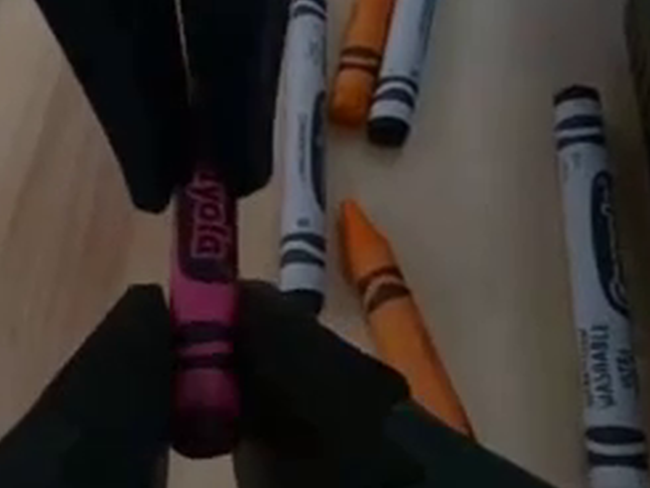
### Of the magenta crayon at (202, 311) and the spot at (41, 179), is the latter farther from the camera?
yes

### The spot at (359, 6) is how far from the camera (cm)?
Roughly 19.5 centimeters.

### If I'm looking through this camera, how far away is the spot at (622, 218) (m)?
0.178 meters or so.

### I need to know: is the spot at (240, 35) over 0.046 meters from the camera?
yes

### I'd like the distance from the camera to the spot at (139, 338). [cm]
Roughly 8.5 centimeters.

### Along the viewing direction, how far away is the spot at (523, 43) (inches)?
Maybe 7.7 inches.

